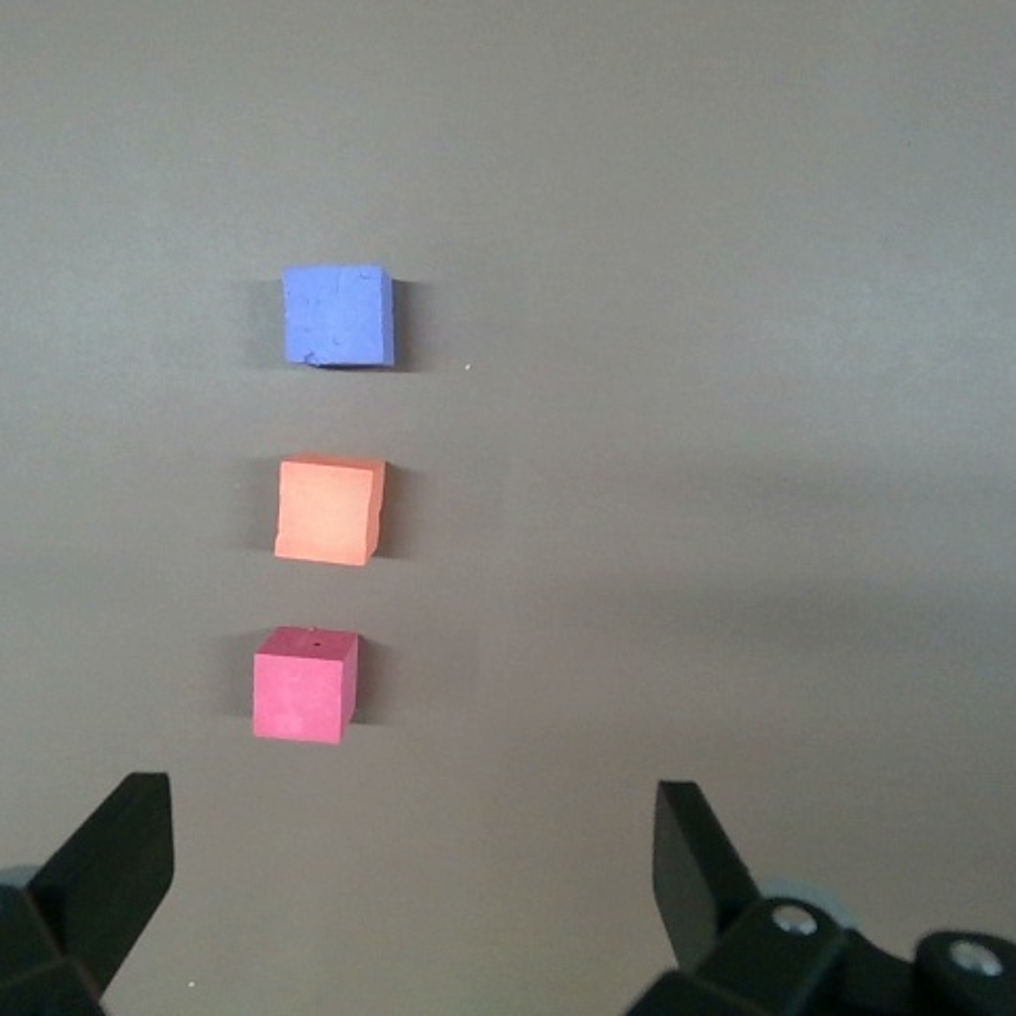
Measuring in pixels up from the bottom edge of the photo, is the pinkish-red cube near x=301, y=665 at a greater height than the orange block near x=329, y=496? No.
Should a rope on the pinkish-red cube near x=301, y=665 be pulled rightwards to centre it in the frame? Yes.
